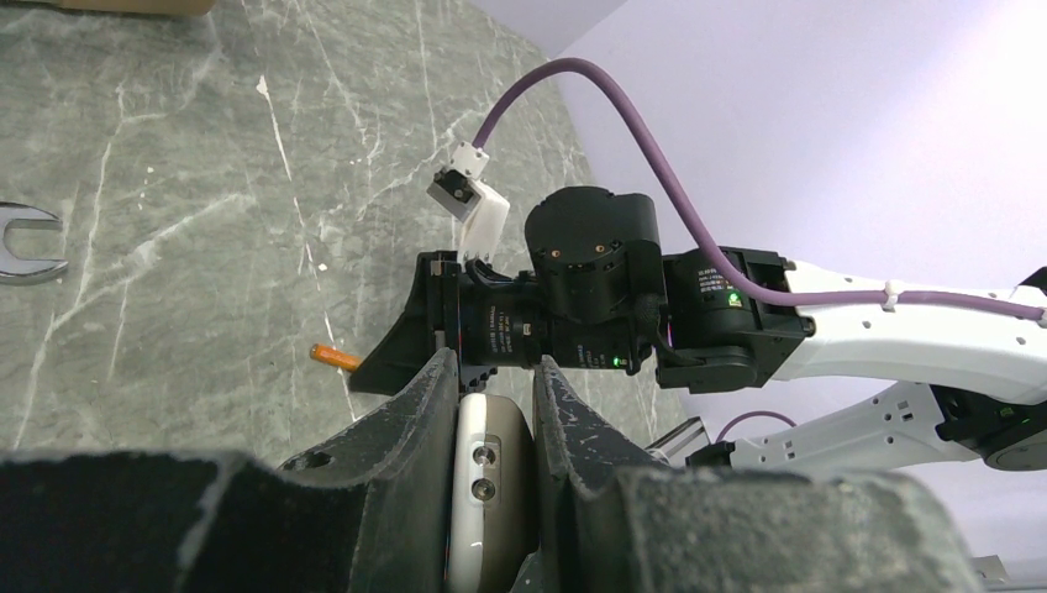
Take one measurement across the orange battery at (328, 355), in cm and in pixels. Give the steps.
Real size ≈ 3.6 cm
Edges: (311, 349), (358, 365)
Size in the image = √((358 - 311)² + (365 - 349)²) = 50 px
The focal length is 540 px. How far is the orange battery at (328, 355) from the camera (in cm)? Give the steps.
Distance = focal length · real size / size in the image = 540 · 3.6 / 50 = 38.9 cm
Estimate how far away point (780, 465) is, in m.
0.497
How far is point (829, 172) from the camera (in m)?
0.756
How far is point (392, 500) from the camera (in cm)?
6.7
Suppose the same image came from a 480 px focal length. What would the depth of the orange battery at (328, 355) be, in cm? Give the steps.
Distance = focal length · real size / size in the image = 480 · 3.6 / 50 = 34.6 cm
